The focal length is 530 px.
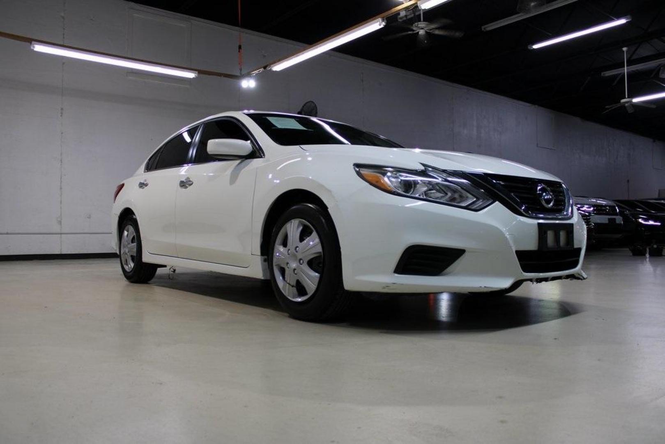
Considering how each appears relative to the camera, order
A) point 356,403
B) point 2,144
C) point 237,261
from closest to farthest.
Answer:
1. point 356,403
2. point 237,261
3. point 2,144

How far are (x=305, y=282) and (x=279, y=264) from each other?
248 mm

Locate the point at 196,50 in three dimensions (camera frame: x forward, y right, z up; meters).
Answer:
(9.88, -2.56, 3.21)

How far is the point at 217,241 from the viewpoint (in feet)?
11.5

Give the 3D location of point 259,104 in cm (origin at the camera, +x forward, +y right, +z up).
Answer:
(1080, -149, 240)

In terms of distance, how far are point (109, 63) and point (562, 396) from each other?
28.4 feet

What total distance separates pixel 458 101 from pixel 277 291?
1297 cm

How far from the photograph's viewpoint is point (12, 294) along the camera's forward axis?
412 cm

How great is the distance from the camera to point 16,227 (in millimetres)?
8188

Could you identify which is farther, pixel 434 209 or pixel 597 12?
pixel 597 12

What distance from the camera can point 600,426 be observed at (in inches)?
56.1

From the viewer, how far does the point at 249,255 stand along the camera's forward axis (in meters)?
3.24

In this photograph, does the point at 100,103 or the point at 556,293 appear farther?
the point at 100,103

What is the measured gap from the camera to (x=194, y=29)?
32.3 ft

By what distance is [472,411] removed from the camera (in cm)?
156

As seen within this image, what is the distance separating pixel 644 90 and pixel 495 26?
405 inches

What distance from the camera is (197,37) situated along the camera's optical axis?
988 cm

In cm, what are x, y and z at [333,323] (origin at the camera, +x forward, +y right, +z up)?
(288, 1, -55)

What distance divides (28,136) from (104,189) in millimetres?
1365

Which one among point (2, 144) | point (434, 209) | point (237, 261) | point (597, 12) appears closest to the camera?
point (434, 209)

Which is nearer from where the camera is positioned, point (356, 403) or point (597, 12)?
point (356, 403)

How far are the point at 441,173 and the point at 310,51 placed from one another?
6.00 metres

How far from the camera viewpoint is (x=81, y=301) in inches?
146
